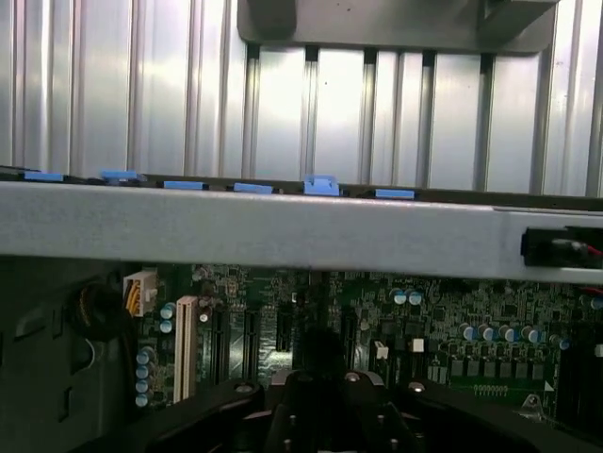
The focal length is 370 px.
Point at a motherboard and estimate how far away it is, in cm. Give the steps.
Pixel: (488, 339)
Endpoints: (138, 336), (571, 344)
Apparent span = √((571 − 138)² + (344 − 336)²) = 433 px
Physical span ≈ 27.4 cm
Distance from the camera = focal length × physical span / apparent span = 370 × 27.4 / 433 = 23.4 cm
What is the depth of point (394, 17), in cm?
24.0
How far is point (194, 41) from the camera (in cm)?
24.4
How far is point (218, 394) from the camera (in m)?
0.096
